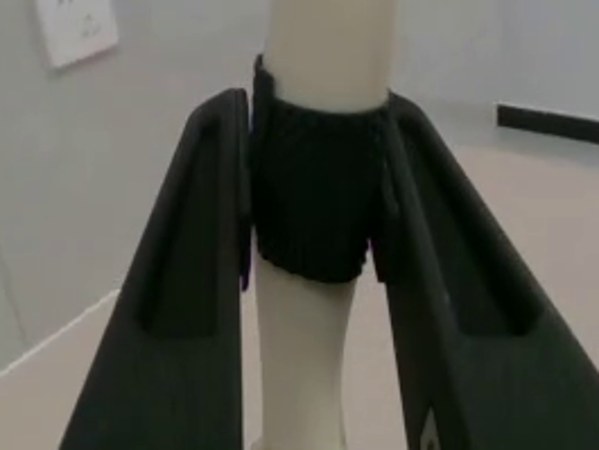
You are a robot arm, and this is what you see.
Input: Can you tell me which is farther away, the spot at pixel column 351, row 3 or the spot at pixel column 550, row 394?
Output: spot at pixel column 351, row 3
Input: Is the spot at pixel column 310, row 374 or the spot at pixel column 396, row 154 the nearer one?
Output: spot at pixel column 396, row 154
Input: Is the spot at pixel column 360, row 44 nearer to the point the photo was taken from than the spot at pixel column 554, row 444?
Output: no
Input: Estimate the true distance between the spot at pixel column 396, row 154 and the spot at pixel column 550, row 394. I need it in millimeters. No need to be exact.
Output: 43
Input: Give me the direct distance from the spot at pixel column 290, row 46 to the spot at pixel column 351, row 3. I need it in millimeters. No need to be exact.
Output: 11
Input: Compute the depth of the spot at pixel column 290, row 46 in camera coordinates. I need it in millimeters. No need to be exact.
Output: 108
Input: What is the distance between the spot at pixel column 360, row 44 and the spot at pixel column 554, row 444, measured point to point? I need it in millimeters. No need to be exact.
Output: 60
